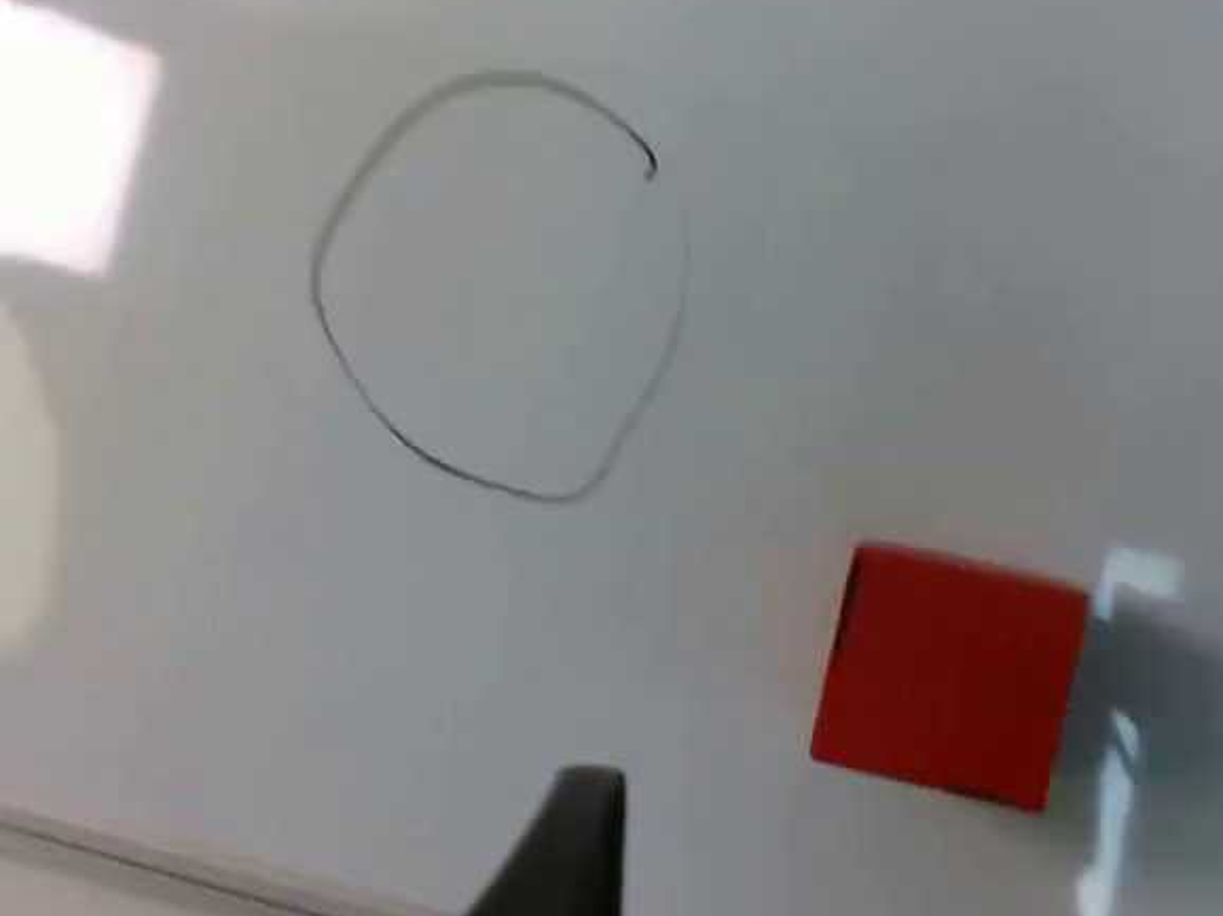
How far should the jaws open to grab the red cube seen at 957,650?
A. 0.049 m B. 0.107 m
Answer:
A
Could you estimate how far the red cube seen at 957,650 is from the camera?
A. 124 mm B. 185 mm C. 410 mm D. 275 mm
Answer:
D
